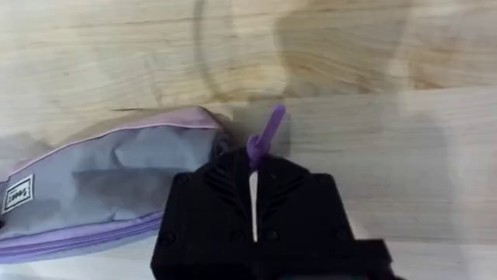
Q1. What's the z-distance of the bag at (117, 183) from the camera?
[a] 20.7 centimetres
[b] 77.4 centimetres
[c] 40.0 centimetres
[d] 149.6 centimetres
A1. a

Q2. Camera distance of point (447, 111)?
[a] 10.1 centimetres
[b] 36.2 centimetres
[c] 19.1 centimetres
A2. c

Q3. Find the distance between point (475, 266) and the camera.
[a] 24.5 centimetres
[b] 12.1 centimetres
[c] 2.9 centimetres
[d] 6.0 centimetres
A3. a

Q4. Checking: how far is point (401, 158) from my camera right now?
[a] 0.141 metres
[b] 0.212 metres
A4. b

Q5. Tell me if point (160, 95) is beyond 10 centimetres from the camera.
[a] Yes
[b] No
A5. a

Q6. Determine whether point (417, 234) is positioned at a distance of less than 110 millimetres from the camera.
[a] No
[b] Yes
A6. a

